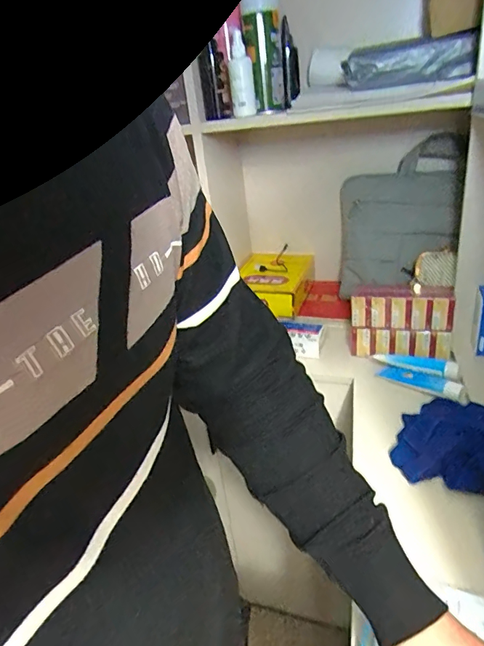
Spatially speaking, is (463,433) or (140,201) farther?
(463,433)

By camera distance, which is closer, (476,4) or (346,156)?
(476,4)

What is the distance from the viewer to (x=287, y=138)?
0.94 metres

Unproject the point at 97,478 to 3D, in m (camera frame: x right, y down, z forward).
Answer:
(-0.106, 0.114, 0.328)

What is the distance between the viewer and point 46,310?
0.19 metres

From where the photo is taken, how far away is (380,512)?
1.109ft

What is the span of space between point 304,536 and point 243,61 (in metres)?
0.70

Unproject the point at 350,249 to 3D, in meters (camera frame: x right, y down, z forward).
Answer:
(0.220, -0.149, 0.906)

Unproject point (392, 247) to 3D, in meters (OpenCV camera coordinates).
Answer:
(0.296, -0.147, 0.877)

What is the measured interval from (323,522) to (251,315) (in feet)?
0.56

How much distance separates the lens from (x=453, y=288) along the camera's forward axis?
0.76 meters

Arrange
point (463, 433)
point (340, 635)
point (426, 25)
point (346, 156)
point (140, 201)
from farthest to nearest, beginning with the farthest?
point (340, 635) → point (346, 156) → point (426, 25) → point (463, 433) → point (140, 201)

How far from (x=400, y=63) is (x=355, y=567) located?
2.168ft

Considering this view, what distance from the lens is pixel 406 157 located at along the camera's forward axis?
819 millimetres

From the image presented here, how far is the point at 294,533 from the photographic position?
0.35m

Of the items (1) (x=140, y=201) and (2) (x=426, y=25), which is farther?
(2) (x=426, y=25)

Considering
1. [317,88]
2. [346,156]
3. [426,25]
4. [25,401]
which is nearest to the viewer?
[25,401]

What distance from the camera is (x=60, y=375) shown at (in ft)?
0.64

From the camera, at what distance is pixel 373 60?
66.6cm

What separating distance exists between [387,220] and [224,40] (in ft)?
1.42

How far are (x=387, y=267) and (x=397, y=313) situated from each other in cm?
15.1

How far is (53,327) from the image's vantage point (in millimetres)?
193

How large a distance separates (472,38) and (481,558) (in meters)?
0.66
